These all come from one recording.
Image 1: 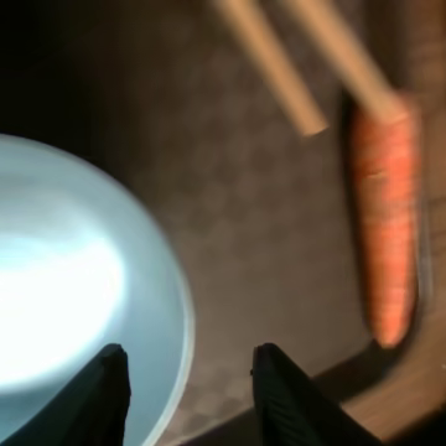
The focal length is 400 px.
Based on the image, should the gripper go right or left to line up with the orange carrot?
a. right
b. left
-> a.
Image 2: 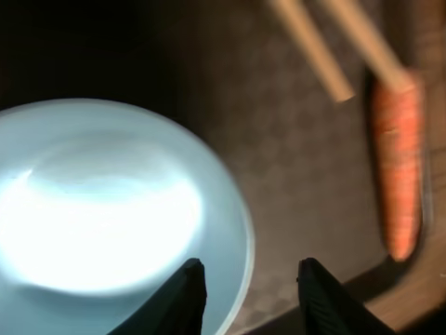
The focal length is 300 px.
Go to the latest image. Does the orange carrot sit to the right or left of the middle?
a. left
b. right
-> b.
